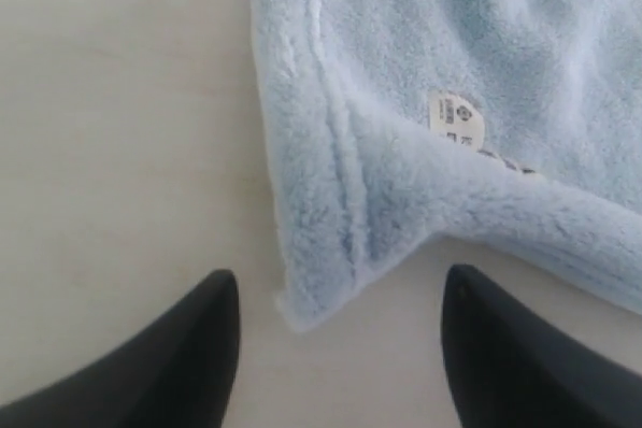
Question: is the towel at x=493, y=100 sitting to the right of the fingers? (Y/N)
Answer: Y

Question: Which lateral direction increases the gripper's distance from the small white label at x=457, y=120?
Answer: left

